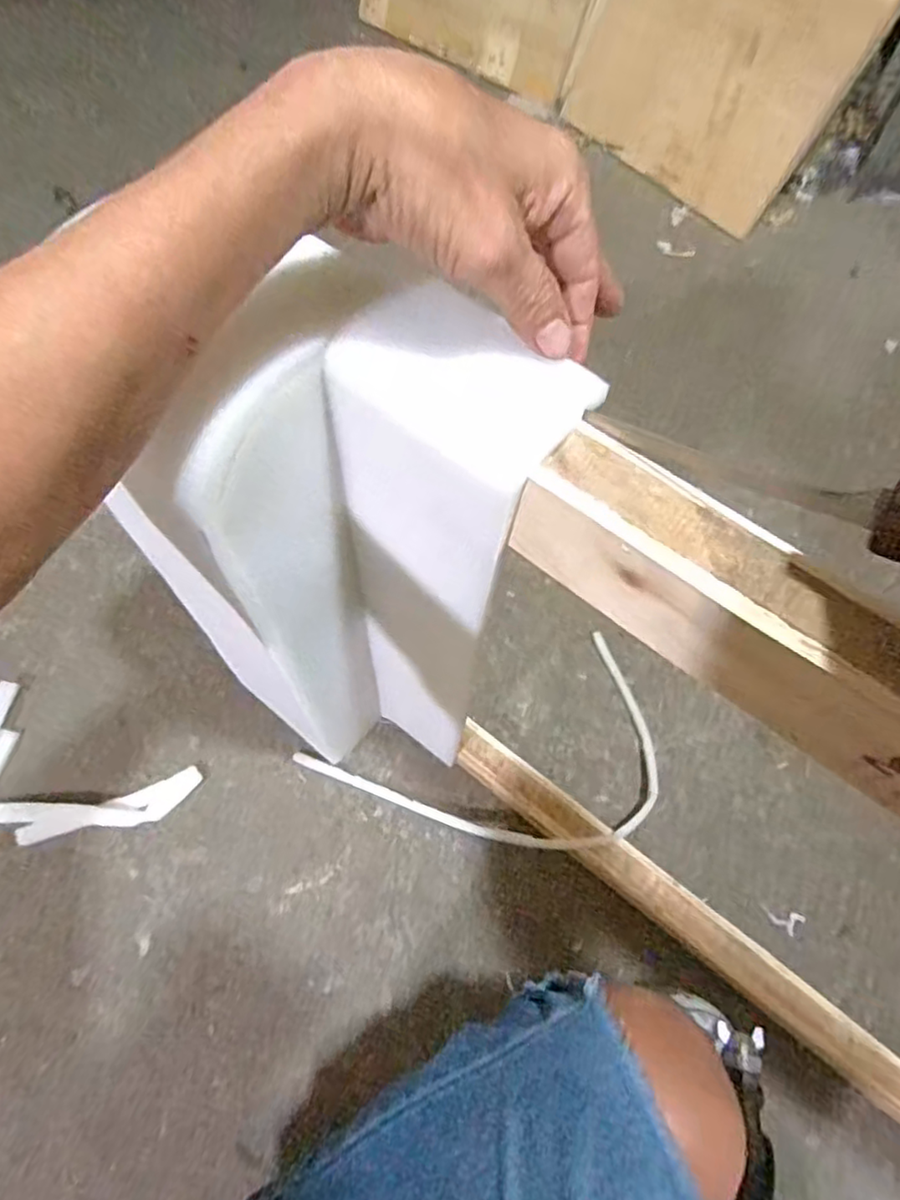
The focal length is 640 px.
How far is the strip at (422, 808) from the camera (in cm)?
72.3
